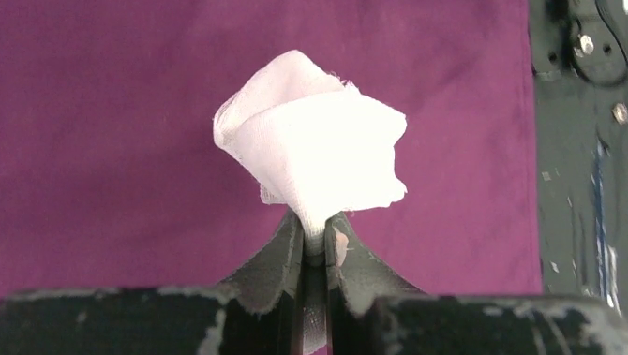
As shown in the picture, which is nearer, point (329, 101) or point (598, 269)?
point (329, 101)

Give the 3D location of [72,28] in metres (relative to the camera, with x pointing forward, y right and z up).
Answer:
(0.190, -0.115, 0.071)

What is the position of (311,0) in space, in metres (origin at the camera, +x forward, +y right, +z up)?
(0.211, -0.001, 0.094)

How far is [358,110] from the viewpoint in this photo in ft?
0.396

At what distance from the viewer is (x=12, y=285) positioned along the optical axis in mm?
200

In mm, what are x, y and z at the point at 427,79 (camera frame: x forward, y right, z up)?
(229, 65, 57)

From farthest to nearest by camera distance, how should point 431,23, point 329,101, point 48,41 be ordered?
point 431,23, point 48,41, point 329,101

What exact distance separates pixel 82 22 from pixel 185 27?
0.047 metres

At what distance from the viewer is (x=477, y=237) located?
0.249 metres

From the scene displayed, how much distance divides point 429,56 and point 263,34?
0.309ft

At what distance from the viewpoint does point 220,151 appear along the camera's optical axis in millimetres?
212

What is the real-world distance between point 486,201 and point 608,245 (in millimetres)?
102

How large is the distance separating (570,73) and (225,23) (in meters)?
0.210

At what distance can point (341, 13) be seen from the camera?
0.215 metres

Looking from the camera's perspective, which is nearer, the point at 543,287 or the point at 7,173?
the point at 7,173

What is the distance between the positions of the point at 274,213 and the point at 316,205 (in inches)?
4.15

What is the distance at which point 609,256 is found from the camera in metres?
0.272

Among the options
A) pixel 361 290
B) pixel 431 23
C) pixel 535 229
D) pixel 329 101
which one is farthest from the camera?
pixel 535 229

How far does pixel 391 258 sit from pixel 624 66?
0.194 m

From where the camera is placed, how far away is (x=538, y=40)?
237mm

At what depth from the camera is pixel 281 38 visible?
0.690 feet

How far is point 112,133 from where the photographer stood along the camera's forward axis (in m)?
0.200
